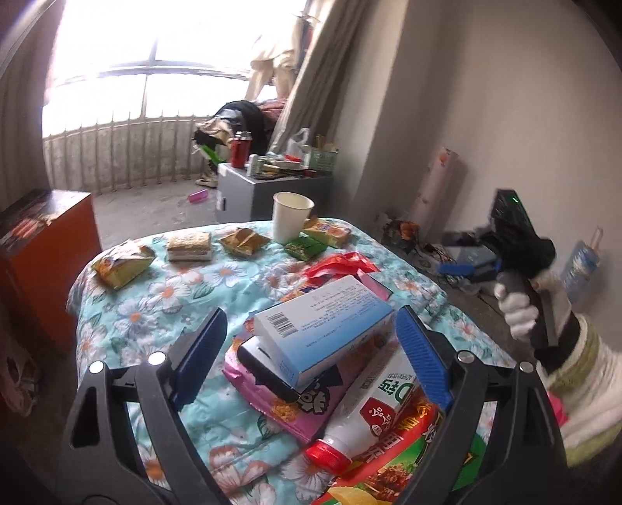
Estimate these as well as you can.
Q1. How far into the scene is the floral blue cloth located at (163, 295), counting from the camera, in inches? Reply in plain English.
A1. The range from the camera to the floral blue cloth located at (163, 295) is 10.3 in.

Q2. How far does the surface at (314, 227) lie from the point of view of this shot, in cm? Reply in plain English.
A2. From where the picture was taken, the surface at (314, 227) is about 49.7 cm away.

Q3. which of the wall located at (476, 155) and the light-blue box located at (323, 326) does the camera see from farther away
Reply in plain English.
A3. Given the wall located at (476, 155) and the light-blue box located at (323, 326), the farther one from the lens is the wall.

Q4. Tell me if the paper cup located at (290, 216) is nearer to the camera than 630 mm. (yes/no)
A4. yes

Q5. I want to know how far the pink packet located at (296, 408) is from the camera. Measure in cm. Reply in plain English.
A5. From the lens, the pink packet located at (296, 408) is about 17.4 cm away.

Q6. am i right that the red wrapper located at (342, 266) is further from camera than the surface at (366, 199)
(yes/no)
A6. no

